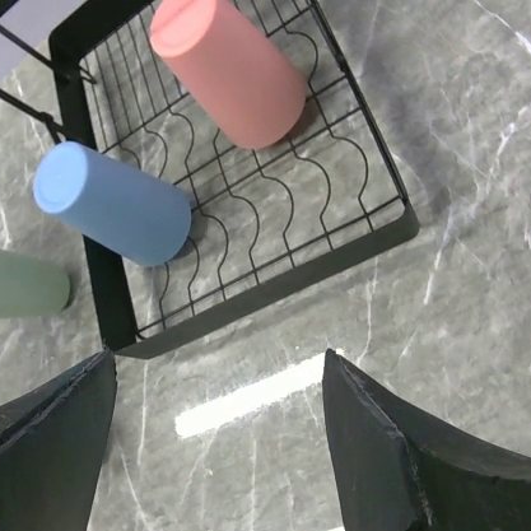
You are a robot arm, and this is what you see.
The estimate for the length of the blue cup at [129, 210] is 144 mm.
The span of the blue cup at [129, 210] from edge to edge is 69 mm.
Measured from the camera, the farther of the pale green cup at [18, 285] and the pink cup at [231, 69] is the pale green cup.
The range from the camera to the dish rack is 460 mm.
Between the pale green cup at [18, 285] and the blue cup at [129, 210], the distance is 171 mm.
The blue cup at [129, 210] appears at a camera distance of 422 mm.
